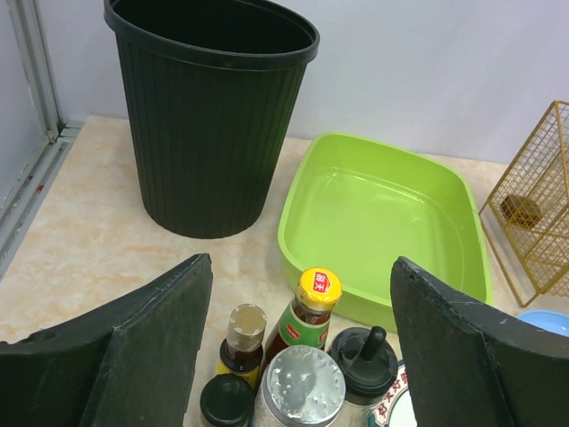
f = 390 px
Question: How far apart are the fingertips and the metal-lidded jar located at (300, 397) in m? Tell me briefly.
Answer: Close to 0.152 meters.

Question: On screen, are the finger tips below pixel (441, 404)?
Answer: No.

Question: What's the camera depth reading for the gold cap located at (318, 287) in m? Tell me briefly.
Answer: 0.281 meters or so.

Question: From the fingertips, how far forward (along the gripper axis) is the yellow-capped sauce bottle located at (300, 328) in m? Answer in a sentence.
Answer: I'd say 0.044 meters.

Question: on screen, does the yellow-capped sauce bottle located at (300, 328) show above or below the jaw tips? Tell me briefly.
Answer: The yellow-capped sauce bottle located at (300, 328) appears below the jaw tips in the image.

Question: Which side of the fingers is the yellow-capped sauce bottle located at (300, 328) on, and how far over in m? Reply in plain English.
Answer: 0.002 meters right to line up with the yellow-capped sauce bottle located at (300, 328).

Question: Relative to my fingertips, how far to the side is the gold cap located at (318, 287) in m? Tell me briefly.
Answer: 0.015 meters right, approximately.

